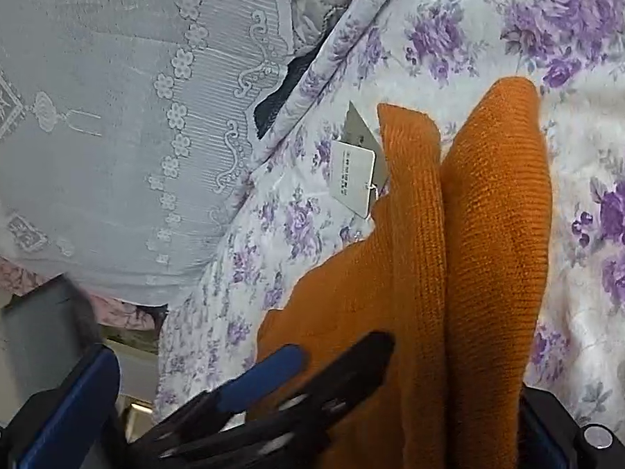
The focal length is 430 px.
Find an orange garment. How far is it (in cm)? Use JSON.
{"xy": [446, 454], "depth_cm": 8.9}
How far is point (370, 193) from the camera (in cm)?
28.9
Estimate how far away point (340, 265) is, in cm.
26.8
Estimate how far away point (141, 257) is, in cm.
104.4
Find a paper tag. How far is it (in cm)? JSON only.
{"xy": [349, 182], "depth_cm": 32.4}
